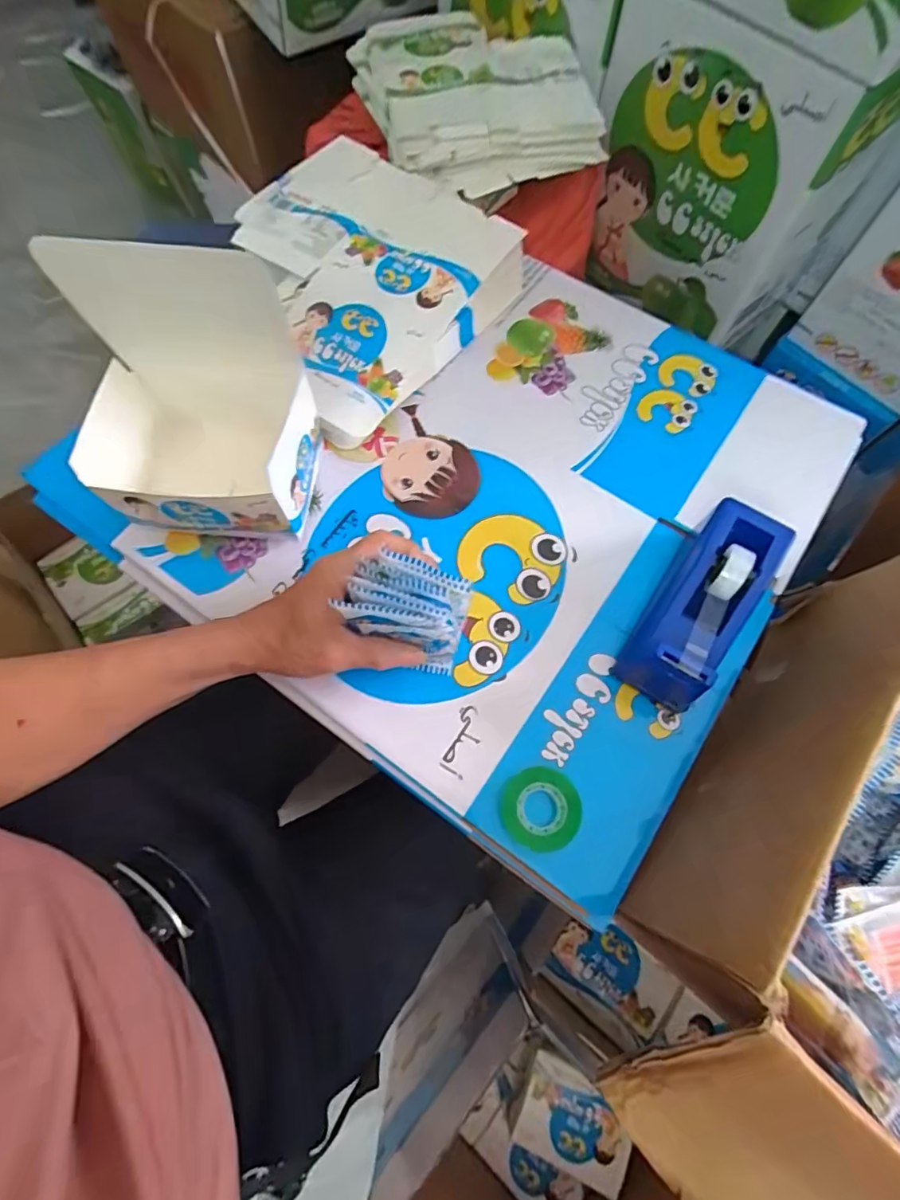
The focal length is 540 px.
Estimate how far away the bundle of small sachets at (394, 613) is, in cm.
38.7
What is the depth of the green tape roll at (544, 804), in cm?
38.3
